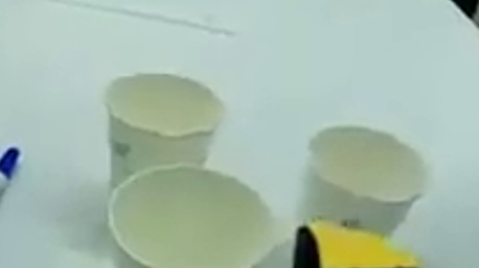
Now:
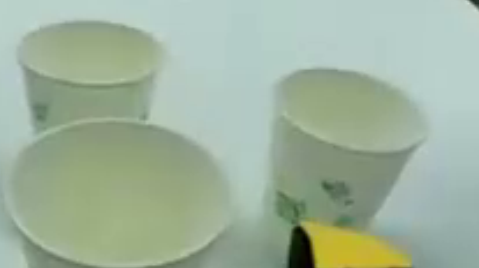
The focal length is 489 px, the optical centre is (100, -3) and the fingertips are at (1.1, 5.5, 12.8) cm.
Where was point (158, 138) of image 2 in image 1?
[220, 182]
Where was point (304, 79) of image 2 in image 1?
[334, 136]
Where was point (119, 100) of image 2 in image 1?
[187, 147]
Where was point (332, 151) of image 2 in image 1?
[350, 197]
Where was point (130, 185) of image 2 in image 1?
[195, 217]
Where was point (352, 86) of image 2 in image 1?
[374, 144]
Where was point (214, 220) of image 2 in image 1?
[259, 247]
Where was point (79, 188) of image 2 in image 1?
[156, 217]
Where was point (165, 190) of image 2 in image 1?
[223, 223]
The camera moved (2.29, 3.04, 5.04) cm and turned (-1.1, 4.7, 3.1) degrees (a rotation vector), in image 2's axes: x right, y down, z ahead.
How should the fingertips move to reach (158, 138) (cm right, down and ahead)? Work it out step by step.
In image 1: (220, 182)
Lens distortion: too large to triangulate
Depth by eye ~ 17.5 cm
Right of the camera ~ 2.2 cm
Down from the camera ~ 5.3 cm
Offset = (right, down, depth) - fingertips = (2.2, 5.3, 17.5) - (1.1, 5.5, 12.8) = (1.1, -0.2, 4.7) cm
Between the fingers? no
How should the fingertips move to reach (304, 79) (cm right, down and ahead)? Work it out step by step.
In image 1: (334, 136)
Lens distortion: too large to triangulate
Depth by eye ~ 21.7 cm
Right of the camera ~ 9.7 cm
Down from the camera ~ 4.0 cm
Offset = (right, down, depth) - fingertips = (9.7, 4.0, 21.7) - (1.1, 5.5, 12.8) = (8.6, -1.5, 8.9) cm
Between the fingers? no
